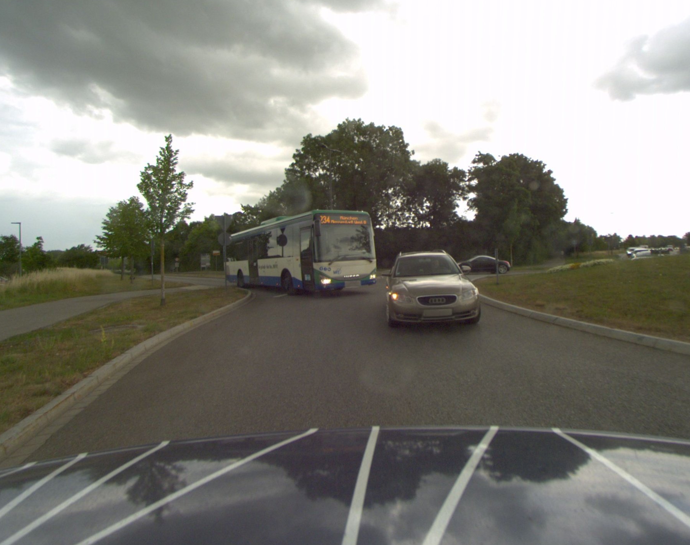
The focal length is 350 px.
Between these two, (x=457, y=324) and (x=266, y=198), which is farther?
(x=266, y=198)

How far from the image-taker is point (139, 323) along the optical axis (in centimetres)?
957

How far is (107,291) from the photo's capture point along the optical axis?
804 inches

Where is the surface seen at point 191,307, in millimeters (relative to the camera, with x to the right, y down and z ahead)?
(-4913, 1112, 12049)

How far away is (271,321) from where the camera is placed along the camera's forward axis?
9.06 metres

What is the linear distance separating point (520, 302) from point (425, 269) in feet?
8.68

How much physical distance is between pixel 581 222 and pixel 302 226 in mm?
63123

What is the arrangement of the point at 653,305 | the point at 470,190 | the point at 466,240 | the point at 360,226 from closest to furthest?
the point at 653,305 < the point at 360,226 < the point at 466,240 < the point at 470,190

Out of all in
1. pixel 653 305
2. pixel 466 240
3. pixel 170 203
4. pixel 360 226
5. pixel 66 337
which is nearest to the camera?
pixel 653 305

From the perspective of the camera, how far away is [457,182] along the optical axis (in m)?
39.4

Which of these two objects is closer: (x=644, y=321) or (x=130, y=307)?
(x=644, y=321)

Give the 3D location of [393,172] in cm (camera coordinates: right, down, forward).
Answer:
(578, -1141, 3900)

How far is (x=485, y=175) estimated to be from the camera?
113 feet

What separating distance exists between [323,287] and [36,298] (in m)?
13.8

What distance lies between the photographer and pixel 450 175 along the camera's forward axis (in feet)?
130

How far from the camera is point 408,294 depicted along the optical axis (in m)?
6.70

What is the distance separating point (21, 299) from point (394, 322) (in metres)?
17.1

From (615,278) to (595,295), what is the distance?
202 cm

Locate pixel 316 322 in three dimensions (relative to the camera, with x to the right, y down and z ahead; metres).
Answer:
(-0.63, 1.16, 8.47)

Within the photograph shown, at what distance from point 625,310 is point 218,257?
61316 millimetres

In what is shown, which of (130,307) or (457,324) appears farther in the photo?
(130,307)

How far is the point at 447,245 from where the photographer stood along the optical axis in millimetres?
36856

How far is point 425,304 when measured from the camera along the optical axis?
6326 mm
